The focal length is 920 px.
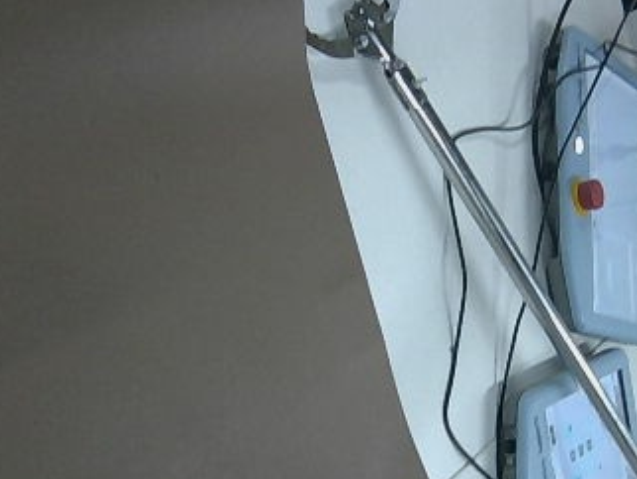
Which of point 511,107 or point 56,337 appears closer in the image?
point 56,337

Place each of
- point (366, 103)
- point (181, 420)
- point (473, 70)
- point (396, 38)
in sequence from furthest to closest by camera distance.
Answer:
point (473, 70) → point (396, 38) → point (366, 103) → point (181, 420)

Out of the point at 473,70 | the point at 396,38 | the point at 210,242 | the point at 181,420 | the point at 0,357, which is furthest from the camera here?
the point at 473,70

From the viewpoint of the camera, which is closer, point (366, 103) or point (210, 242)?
point (210, 242)

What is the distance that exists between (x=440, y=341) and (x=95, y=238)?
39.2cm

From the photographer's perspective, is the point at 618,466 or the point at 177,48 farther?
the point at 618,466

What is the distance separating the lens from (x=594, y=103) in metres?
0.908

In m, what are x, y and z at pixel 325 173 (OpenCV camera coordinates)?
(0.004, -0.035, 0.489)

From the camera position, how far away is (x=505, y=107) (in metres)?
0.847

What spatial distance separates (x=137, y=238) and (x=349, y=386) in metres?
0.145

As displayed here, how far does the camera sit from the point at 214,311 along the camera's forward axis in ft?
1.383

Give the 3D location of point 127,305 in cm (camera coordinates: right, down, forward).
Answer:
(-7.9, 2.8, 38.8)

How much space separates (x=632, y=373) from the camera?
958 millimetres

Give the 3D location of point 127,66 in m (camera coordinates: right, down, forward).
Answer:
(-0.080, -0.073, 0.407)

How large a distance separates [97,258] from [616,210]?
662 millimetres

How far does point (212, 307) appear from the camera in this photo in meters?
0.421

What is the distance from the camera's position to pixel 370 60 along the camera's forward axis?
697 mm

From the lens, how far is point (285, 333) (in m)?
0.452

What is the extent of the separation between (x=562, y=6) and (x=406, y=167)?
35.6cm

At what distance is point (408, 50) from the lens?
74.5 centimetres

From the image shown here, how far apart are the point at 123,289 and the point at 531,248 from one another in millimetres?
538

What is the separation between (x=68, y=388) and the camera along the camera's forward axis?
1.190 ft

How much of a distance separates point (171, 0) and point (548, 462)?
0.519 m
